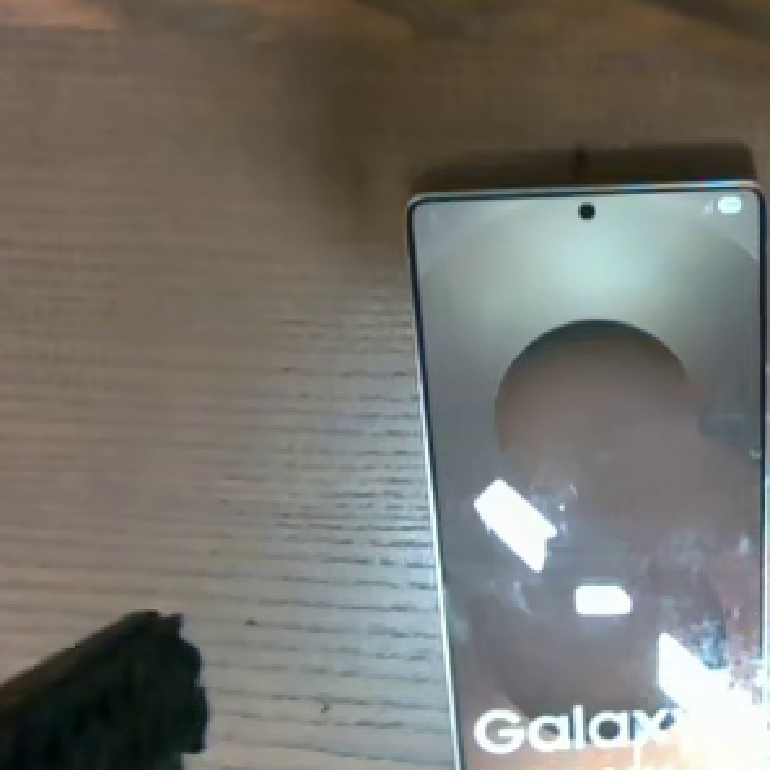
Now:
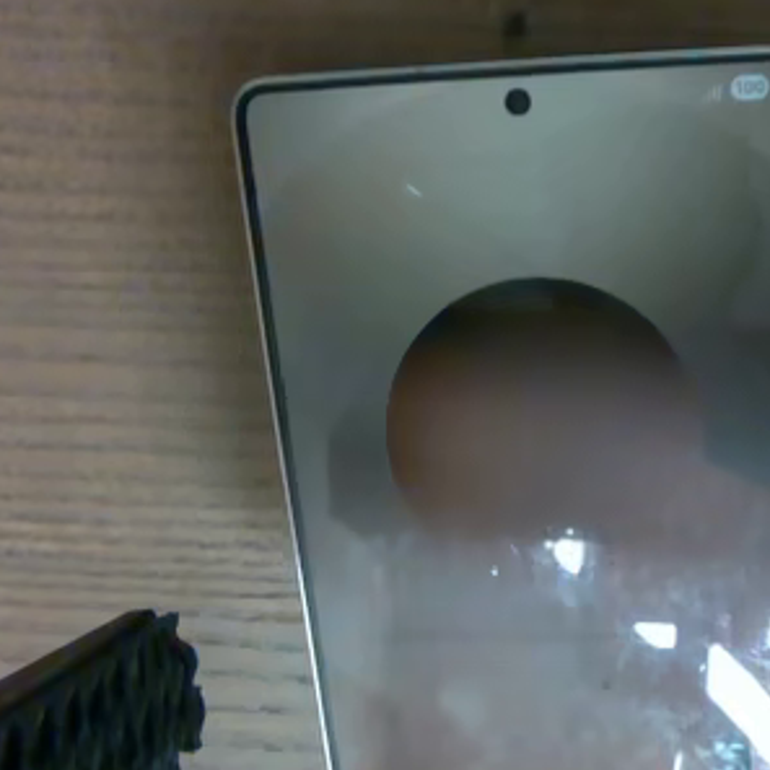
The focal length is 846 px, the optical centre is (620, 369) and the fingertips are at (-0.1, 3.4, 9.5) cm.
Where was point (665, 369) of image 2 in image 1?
[673, 374]
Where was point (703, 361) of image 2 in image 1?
[698, 368]
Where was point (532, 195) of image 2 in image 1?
[594, 269]
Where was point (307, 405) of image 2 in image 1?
[444, 402]
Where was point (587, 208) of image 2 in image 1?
[628, 277]
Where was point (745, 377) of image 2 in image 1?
[723, 379]
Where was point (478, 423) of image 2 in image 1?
[555, 412]
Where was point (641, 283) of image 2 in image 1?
[662, 323]
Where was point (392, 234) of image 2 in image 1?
[505, 291]
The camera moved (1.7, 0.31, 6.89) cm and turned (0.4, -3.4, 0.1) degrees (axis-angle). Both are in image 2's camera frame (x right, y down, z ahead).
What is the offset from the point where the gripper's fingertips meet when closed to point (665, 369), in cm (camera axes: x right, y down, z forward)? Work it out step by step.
Match in image 1: (673, 374)
Lens distortion: small
Without the rotation = (673, 374) rotated by (-0.4, 3.4, -0.1) degrees = (724, 380)
Disparity in x = 724 - 665 = 59 px
Pixels from centre = 724 - 620 = 104 px
Depth = (focal length × move right - pixels from centre × move ahead) / disparity = (846 × 1.7 - 104 × 6.89) / 59 = (1438.2 - 716.56) / 59 = 721.64 / 59 = 12.2 cm
Right of the camera = (x - centre x) × depth / focal length = (665 - 620) × 12.2 / 846 = 0.6 cm
Down from the camera = (y - centre y) × depth / focal length = (369 - 369) × 12.2 / 846 = 0.0 cm
From the fingertips = (right, down, depth) - fingertips = (0.6, 0.0, 12.2) - (-0.1, 3.4, 9.5) = (0.7, -3.4, 2.7) cm
If I closed now, would that point be between the fingertips? no
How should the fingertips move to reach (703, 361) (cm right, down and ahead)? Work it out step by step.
Match in image 1: (698, 368)
Lens distortion: small
Without the rotation = (698, 368) rotated by (-0.4, 3.4, -0.1) degrees = (749, 374)
Disparity in x = 749 - 703 = 46 px
Pixels from centre = 749 - 620 = 129 px
Depth = (focal length × move right - pixels from centre × move ahead) / disparity = (846 × 1.7 - 129 × 6.89) / 46 = (1438.2 - 888.81) / 46 = 549.39 / 46 = 11.9 cm
Right of the camera = (x - centre x) × depth / focal length = (703 - 620) × 11.9 / 846 = 1.2 cm
Down from the camera = (y - centre y) × depth / focal length = (361 - 369) × 11.9 / 846 = -0.1 cm
From the fingertips = (right, down, depth) - fingertips = (1.2, -0.1, 11.9) - (-0.1, 3.4, 9.5) = (1.3, -3.5, 2.4) cm
If I closed now, would that point be between the fingertips? no
